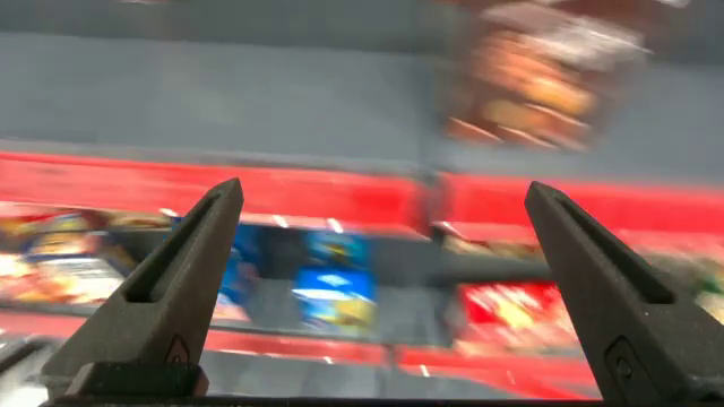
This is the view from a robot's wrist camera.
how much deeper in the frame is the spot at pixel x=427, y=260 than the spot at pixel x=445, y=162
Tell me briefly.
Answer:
by 15.9 inches
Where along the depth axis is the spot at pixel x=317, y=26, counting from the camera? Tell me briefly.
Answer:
Somewhere near 14.1 inches.
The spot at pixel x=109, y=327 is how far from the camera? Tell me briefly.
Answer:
The spot at pixel x=109, y=327 sits about 2.7 inches away.
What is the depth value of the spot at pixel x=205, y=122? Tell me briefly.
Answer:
Looks like 11.1 inches.
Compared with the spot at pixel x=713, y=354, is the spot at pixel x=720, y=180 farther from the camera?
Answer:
Yes.
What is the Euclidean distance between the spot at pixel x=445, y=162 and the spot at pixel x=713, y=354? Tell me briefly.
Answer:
roughly 8.2 inches
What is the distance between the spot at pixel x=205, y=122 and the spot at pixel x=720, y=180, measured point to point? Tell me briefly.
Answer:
Roughly 15.1 inches in a straight line.
